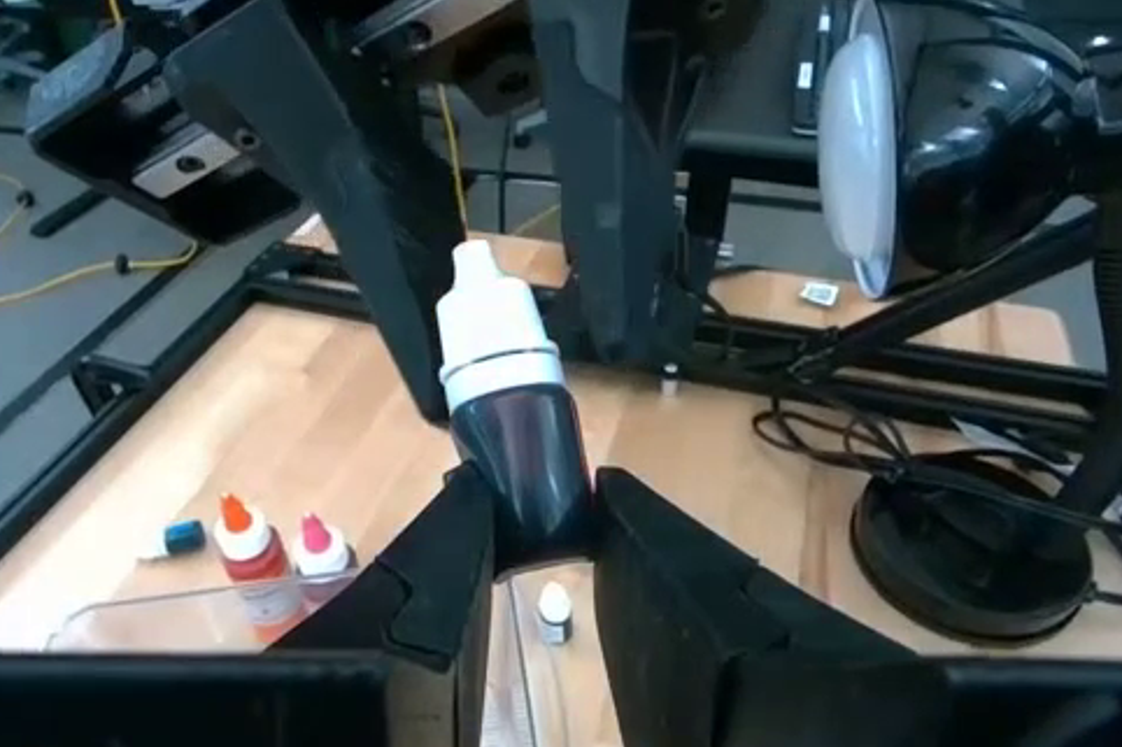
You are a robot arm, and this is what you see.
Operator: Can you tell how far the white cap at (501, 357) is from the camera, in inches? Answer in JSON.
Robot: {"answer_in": 4.3}
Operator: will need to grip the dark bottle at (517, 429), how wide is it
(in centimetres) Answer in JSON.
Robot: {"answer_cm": 1.7}
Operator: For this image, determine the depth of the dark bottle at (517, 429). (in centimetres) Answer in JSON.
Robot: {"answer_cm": 10.4}
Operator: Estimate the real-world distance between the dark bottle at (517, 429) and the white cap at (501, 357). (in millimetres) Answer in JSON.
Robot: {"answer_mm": 11}
